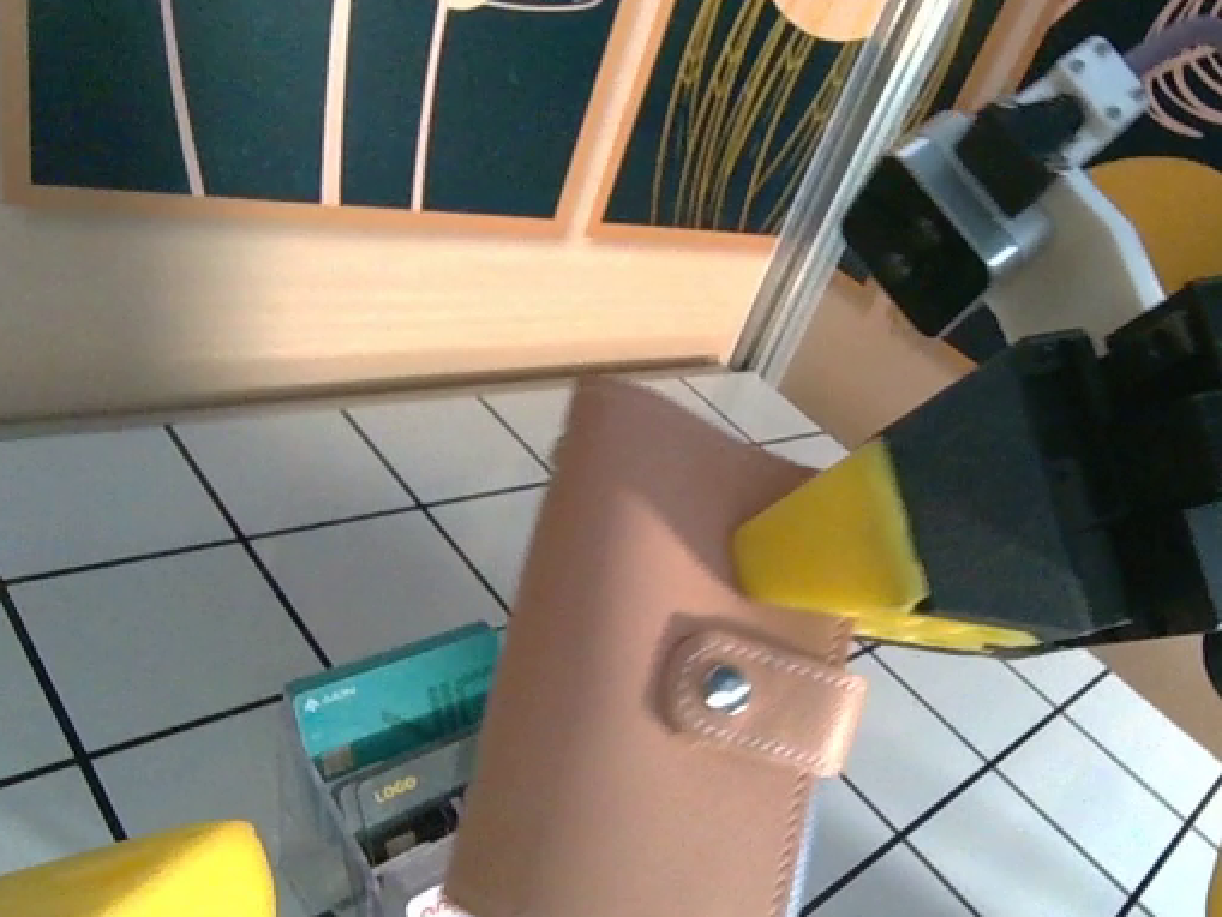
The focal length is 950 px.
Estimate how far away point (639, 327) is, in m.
0.791
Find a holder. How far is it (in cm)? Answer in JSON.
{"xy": [642, 786], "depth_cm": 17.5}
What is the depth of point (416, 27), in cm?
51.3
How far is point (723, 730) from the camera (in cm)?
18.1
